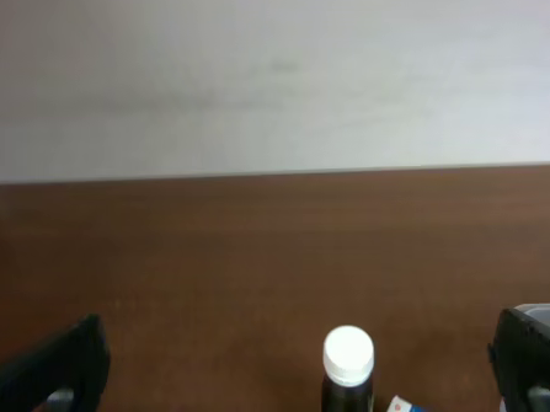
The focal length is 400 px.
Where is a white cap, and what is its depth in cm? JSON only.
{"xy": [347, 342], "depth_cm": 23.7}
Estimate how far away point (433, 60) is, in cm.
56.6
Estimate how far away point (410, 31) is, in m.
0.55
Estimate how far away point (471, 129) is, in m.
0.62
